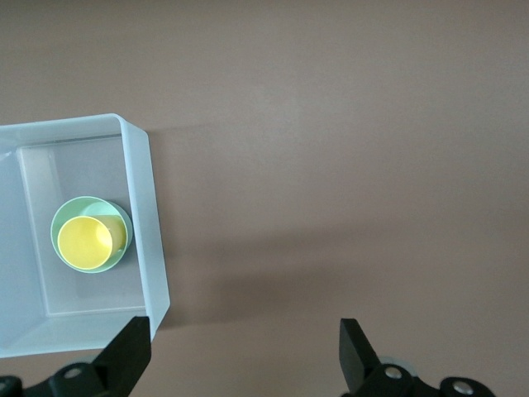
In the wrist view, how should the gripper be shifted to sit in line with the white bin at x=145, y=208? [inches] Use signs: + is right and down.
[-6.6, -1.1]
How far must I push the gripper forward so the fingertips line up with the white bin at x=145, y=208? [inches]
12.0
